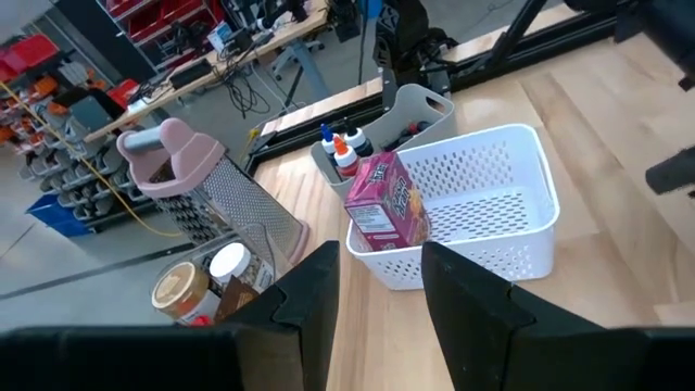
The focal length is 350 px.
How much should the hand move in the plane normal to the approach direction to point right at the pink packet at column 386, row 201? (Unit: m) It's 0.022 metres right and 0.058 metres down.
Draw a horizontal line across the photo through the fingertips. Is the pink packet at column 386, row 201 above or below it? In the photo, the pink packet at column 386, row 201 is above the fingertips.
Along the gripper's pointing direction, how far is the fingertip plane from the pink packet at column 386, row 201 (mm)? Still 209 millimetres.
